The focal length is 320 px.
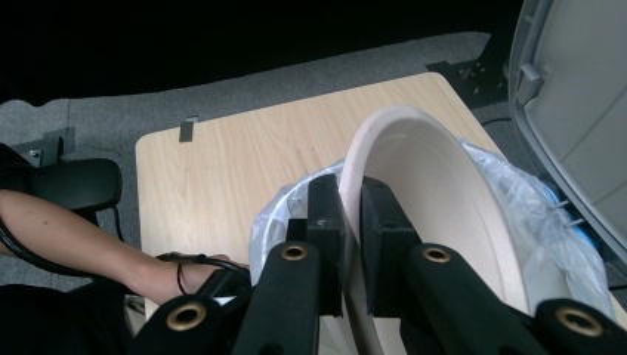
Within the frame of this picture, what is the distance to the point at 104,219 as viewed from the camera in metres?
1.097

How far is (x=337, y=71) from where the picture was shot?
4.972ft

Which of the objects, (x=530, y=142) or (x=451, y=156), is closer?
(x=451, y=156)

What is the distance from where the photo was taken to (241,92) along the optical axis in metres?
1.427

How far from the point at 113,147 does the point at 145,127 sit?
0.149 m

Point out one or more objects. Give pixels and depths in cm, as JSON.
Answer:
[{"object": "raised lid", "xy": [577, 111], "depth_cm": 18.6}, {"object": "bag", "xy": [272, 215], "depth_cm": 21.8}]

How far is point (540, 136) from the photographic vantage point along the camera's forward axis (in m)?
0.223

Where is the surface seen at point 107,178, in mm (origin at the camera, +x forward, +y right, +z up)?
(466, -300, -1)

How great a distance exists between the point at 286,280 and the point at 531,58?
21.4 centimetres

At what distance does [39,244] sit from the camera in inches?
13.92

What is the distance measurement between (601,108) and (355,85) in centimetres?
137.9

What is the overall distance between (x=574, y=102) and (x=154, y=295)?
0.398 m

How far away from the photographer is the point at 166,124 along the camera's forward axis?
4.525 ft

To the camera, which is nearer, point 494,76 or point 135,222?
point 135,222

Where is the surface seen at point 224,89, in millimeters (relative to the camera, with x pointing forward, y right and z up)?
(1435, -398, 393)

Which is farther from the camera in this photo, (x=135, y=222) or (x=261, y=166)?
(x=135, y=222)

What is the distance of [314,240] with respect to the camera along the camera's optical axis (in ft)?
0.249

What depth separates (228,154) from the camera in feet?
1.762
